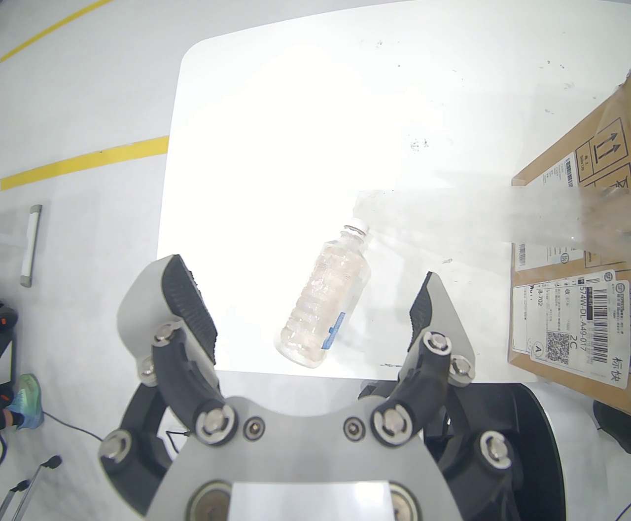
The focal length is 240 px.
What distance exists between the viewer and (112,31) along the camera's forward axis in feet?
4.62

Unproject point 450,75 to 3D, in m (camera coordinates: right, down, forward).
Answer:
(0.213, -0.278, 0.329)

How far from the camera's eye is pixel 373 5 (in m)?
0.37

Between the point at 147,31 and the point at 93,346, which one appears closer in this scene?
the point at 93,346

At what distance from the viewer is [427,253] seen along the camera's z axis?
0.30 m

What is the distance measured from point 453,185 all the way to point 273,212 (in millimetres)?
251

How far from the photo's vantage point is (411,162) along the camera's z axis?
12.73 inches

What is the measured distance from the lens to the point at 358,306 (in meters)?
0.31

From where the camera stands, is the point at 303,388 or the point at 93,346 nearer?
the point at 303,388

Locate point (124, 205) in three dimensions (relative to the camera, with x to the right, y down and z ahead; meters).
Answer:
(-0.937, -0.295, 1.174)

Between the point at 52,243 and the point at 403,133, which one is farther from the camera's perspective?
the point at 52,243

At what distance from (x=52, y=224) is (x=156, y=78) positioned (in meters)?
1.02

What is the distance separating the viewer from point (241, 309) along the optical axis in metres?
0.34

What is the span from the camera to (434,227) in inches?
12.09

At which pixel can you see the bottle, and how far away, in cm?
[324, 300], 26.9 cm

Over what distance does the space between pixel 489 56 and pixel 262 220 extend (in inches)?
16.61

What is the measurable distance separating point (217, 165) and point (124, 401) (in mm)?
1233

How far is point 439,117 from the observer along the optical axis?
0.32 meters
